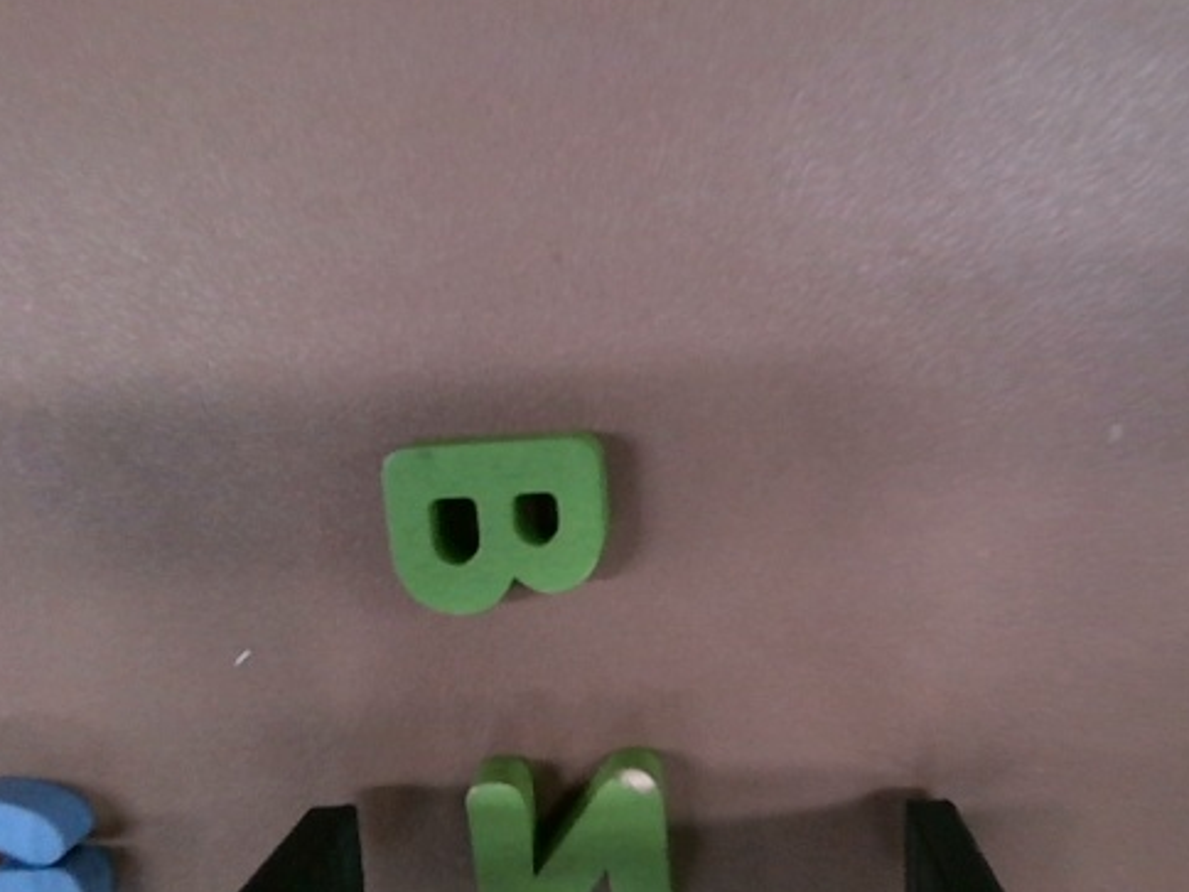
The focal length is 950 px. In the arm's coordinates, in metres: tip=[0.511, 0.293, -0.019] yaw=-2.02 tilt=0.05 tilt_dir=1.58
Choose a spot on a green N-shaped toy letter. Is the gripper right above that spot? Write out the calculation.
Green N-shaped toy letter: pixel (534, 888)
Spot straight below the gripper: (633, 821)
Error right in the picture: about -0.013 m
Error up in the picture: about 0.000 m
Picture right, in the arm's axes = (cos(yaw), sin(yaw)) = (cos(-2.02), sin(-2.02)) = (-0.434, -0.901)
Picture up, in the arm's axes = (-sin(yaw), cos(yaw)) = (0.901, -0.434)
Move = error right * picture right + error up * picture up = -0.013 * (-0.434, -0.901) + 0.000 * (0.901, -0.434) = (0.006, 0.012) m
Goal = tip + move = (0.511, 0.293) + (0.006, 0.012) = (0.517, 0.305) m
Length of the move = sqrt(0.006^2 + 0.012^2) = 0.013 m
Lined up (within 0.02 m)? 0.013 < 0.02, so yes
